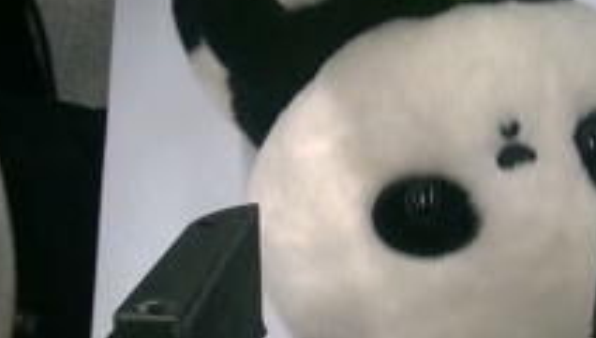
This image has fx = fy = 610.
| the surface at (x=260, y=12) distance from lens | 0.184 m. |
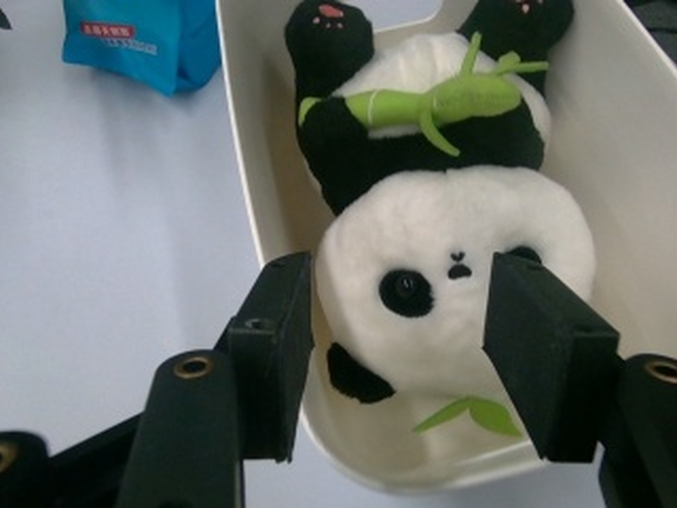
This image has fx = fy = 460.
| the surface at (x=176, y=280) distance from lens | 0.325 m. |
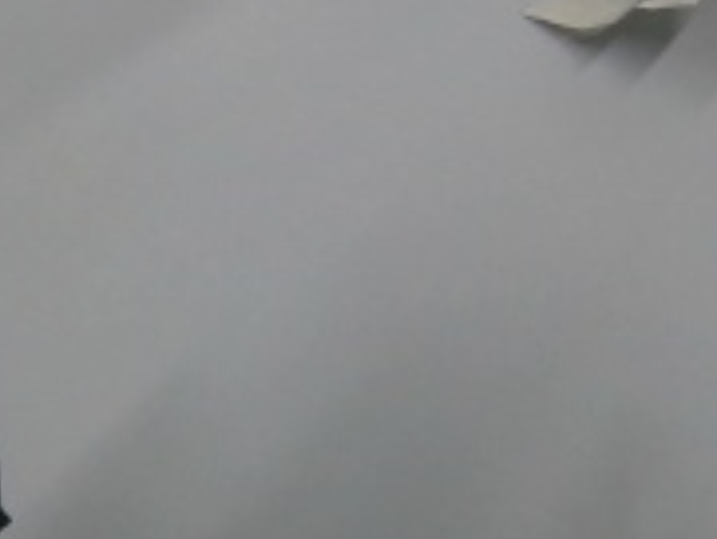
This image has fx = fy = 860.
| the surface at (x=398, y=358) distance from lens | 0.175 m. |
